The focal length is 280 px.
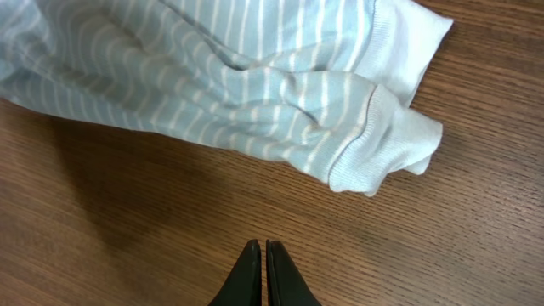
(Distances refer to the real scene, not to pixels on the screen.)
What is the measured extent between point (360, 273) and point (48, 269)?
22.6cm

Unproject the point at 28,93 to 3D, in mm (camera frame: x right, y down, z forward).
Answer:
(-159, -38, 180)

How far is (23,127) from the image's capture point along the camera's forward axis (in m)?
0.193

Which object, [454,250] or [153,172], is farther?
[153,172]

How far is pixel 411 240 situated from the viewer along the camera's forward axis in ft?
0.475

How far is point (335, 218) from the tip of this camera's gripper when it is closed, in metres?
0.068

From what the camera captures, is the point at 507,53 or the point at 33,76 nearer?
the point at 507,53

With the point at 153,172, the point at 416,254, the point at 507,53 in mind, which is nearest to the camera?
the point at 507,53

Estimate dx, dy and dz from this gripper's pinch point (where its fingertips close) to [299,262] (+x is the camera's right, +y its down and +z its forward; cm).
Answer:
(1.8, 3.0, 6.6)

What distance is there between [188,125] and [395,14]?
0.395 ft

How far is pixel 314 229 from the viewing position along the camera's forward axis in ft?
0.511

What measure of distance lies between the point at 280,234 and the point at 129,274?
0.373ft

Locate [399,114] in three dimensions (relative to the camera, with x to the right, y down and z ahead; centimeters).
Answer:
(5.9, -1.7, 12.4)

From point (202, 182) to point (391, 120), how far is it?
0.361 ft

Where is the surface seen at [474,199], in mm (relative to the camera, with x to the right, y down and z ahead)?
(102, 23, 135)

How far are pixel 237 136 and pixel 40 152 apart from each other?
15.1cm

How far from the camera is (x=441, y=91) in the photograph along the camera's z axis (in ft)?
0.433

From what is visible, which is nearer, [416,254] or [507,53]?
[507,53]

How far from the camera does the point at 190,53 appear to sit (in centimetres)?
15.6

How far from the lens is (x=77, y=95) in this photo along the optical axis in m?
0.172

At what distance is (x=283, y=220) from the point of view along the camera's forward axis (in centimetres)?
15.9

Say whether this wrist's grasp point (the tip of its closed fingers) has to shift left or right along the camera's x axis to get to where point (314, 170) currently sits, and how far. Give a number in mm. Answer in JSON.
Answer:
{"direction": "right", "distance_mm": 21}

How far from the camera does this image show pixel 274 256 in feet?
0.254

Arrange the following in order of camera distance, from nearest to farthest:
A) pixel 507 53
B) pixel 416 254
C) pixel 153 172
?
pixel 507 53 → pixel 416 254 → pixel 153 172

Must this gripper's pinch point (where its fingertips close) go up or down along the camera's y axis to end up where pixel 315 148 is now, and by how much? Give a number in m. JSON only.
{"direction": "up", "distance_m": 0.037}

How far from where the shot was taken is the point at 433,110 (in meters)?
0.134

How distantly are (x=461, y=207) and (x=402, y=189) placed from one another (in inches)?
1.14
